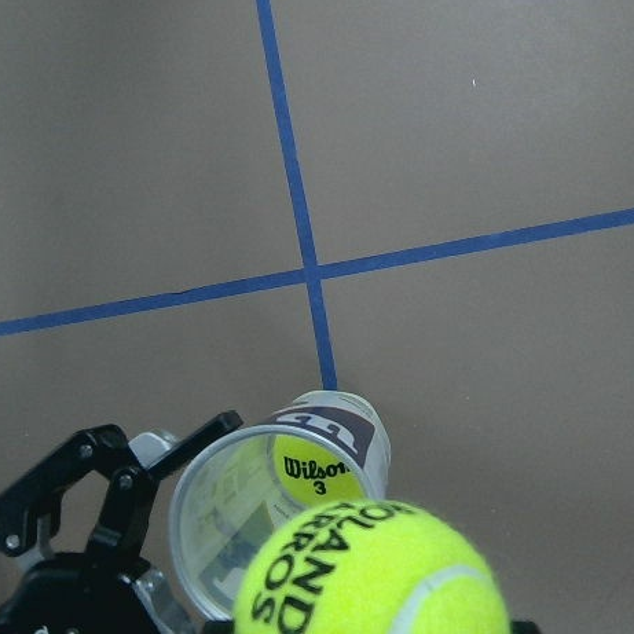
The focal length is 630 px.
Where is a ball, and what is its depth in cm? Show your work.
Pixel: (352, 565)
Edge pixels: (249, 567), (488, 567)
Apparent size = 488 − 249 = 239 px
True size ≈ 6.2 cm
Distance = focal length × true size / apparent size = 630 × 6.2 / 239 = 16.3 cm
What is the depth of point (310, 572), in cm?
15.3
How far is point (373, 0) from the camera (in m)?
0.446
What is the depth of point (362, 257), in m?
0.436
